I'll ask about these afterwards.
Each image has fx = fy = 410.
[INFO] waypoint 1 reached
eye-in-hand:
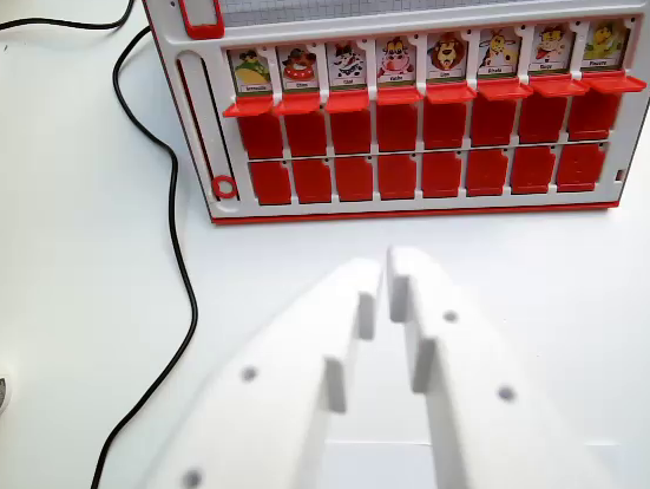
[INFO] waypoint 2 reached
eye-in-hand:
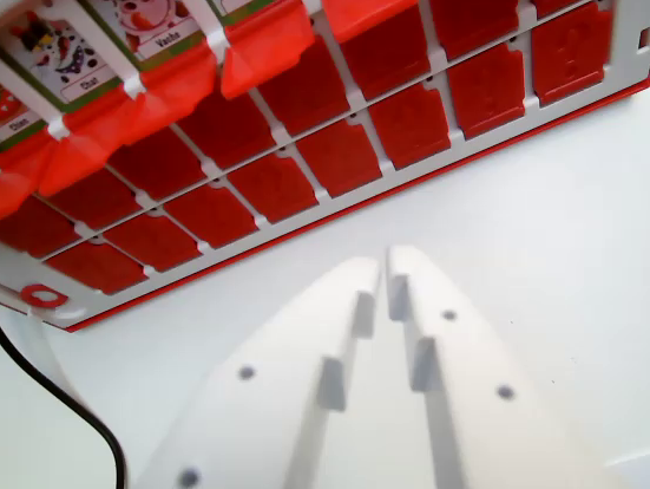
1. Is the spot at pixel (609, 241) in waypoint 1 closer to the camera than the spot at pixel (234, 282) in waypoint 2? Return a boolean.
false
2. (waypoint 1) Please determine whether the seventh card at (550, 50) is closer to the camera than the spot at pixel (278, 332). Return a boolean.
false
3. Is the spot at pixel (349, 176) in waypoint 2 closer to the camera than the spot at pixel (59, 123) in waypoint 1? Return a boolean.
true
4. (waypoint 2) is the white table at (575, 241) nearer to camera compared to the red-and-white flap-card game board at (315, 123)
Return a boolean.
false
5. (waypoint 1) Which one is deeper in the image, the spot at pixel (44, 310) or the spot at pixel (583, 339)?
the spot at pixel (44, 310)
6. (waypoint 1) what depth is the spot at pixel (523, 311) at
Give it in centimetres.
about 29.0cm
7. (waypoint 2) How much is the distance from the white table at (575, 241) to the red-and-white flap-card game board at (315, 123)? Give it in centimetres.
about 12.8cm
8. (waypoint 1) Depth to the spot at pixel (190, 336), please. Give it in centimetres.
about 31.2cm
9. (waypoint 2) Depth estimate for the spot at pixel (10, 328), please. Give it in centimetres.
about 25.0cm
